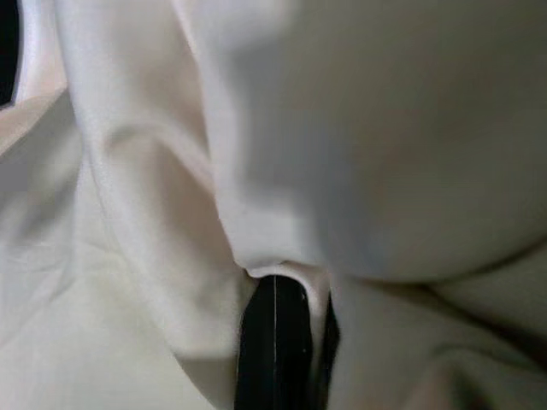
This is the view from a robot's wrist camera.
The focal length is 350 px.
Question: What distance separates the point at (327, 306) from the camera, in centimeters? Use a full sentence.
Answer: The point at (327, 306) sits 7.1cm from the camera.

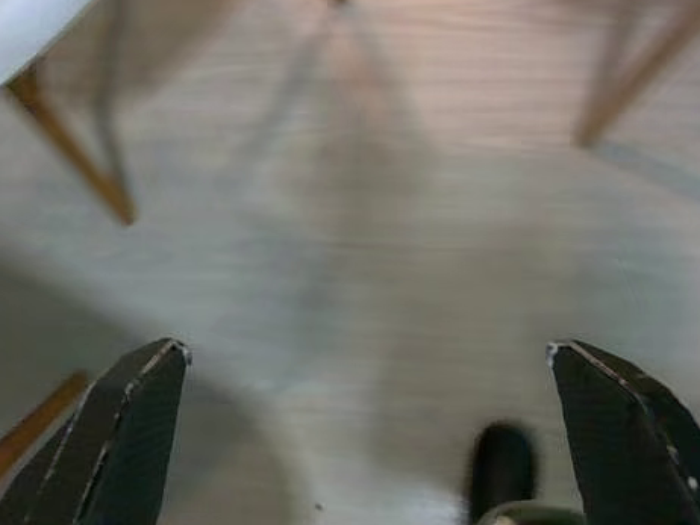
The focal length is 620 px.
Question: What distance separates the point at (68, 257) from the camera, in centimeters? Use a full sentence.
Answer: The point at (68, 257) sits 81.2cm from the camera.

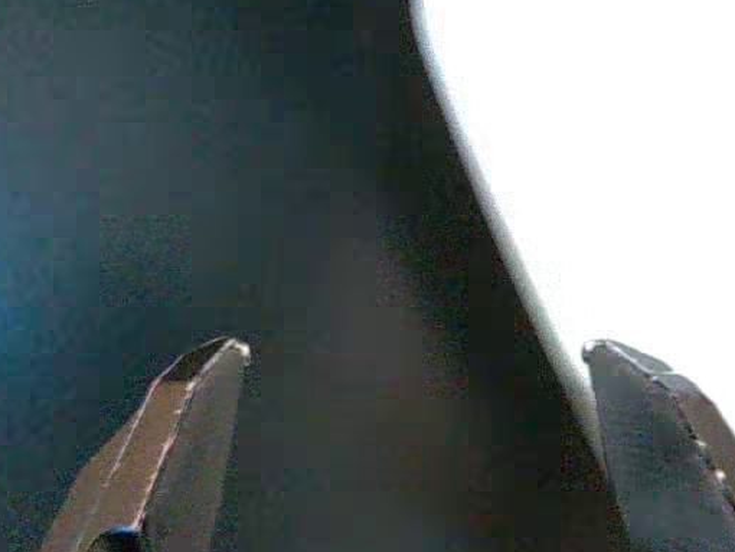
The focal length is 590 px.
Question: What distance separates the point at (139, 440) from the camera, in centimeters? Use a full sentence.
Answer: The point at (139, 440) sits 7.5cm from the camera.

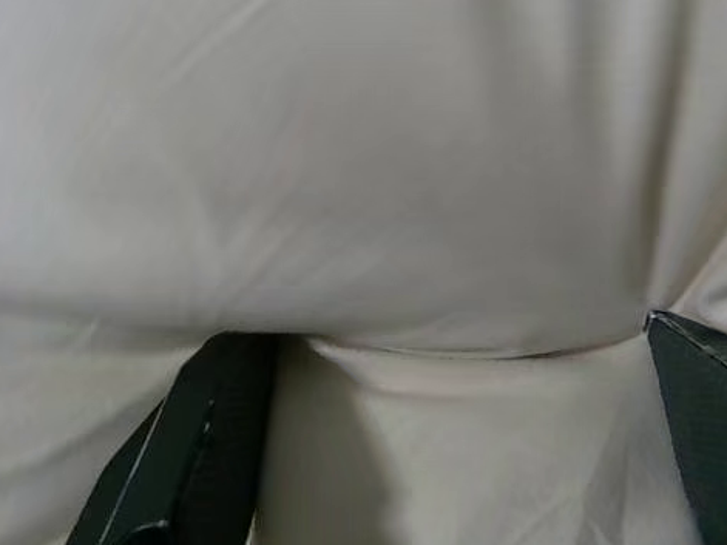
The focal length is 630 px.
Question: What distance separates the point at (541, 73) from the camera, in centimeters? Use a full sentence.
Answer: The point at (541, 73) sits 7.7cm from the camera.

